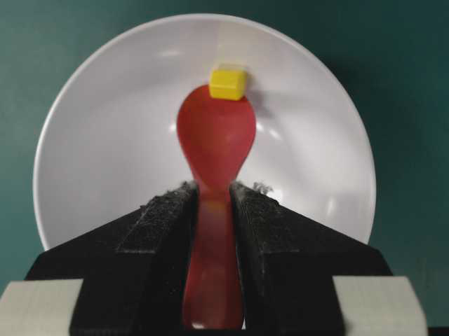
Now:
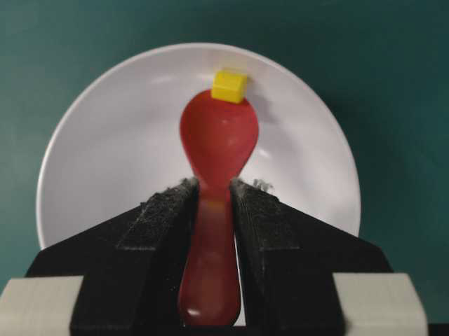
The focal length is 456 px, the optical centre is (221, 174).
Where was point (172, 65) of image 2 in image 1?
[171, 45]
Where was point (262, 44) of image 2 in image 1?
[271, 10]
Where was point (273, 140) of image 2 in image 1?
[279, 120]
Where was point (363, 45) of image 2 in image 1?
[381, 13]
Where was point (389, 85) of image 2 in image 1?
[406, 58]
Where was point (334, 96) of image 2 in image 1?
[346, 70]
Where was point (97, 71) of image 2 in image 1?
[96, 39]
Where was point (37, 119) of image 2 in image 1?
[36, 89]
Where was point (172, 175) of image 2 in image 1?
[174, 153]
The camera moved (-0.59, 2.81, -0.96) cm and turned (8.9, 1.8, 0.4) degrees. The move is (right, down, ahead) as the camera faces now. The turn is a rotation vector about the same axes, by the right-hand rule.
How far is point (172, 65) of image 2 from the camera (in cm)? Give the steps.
Same point in image 1: (171, 45)
Lens distortion: small
With the camera's turn undone = (171, 45) rotated by (-8.9, -1.8, -0.4) degrees = (158, 119)
Parallax in y = 119 - 65 = 54 px
Pixels from centre = 119 - 174 = -55 px
Depth = (focal length · move down - pixels from centre · move ahead) / parallax = (456 · 2.81 - (-55) · (-0.96)) / 54 = (1281.36 - 52.8) / 54 = 1228.56 / 54 = 22.8 cm
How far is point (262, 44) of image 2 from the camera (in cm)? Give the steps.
Same point in image 1: (271, 10)
Lens distortion: small
With the camera's turn undone = (271, 10) rotated by (-8.9, -1.8, -0.4) degrees = (254, 86)
Parallax in y = 86 - 44 = 42 px
Pixels from centre = 86 - 174 = -88 px
Depth = (focal length · move down - pixels from centre · move ahead) / parallax = (456 · 2.81 - (-88) · (-0.96)) / 42 = (1281.36 - 84.48) / 42 = 1196.88 / 42 = 28.5 cm
